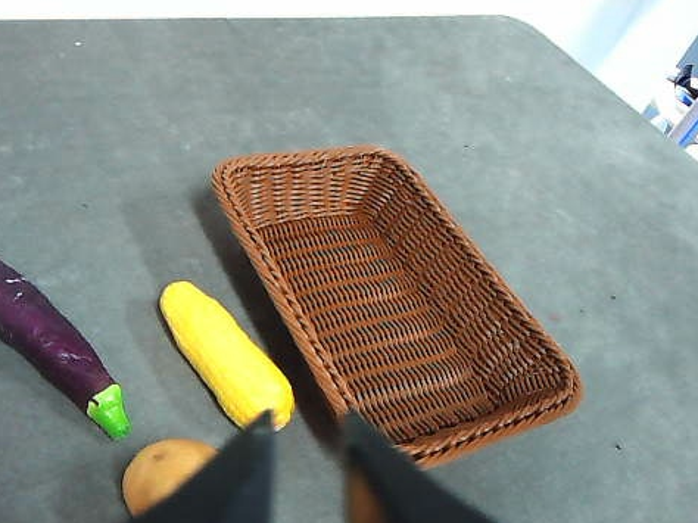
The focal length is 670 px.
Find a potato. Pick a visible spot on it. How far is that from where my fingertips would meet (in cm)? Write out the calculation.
Where the fingertips would meet: pixel (308, 430), depth ≈ 13.3 cm
Potato: pixel (167, 473), depth ≈ 36.4 cm
Ahead = object depth − fingertip depth = 36.4 − 13.3 = 23.1 cm
Right of the fingertips ≈ -7.7 cm
Down from the fingertips ≈ 7.0 cm
Straight-line distance = √(ahead² + right² + down²) = √(23.1² + (-7.7)² + 7.0²) = 25.3 cm
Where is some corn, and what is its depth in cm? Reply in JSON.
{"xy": [226, 355], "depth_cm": 44.6}
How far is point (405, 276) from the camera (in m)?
0.592
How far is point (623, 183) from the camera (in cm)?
82.6
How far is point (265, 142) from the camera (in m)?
0.687
